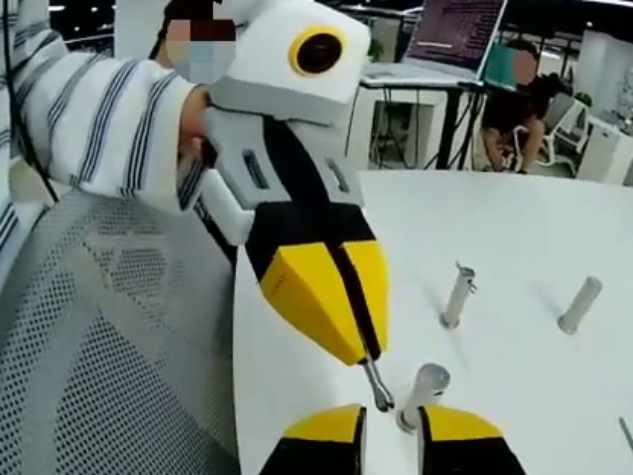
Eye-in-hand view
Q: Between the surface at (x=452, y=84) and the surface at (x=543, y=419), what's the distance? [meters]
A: 0.580 m
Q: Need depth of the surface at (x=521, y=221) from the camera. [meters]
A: 0.435 m
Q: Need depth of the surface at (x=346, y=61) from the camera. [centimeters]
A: 14.1 cm
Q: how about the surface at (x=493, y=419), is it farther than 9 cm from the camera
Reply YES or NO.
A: YES
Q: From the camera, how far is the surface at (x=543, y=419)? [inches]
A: 7.0 in
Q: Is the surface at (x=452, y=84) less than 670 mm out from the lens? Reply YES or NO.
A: YES
